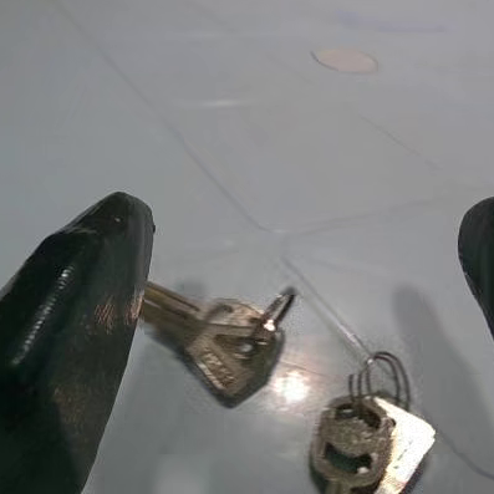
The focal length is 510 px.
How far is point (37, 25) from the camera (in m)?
0.376
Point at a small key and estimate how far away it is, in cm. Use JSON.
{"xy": [354, 438], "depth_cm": 13.6}
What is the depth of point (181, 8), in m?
0.447
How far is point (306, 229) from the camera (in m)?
0.212
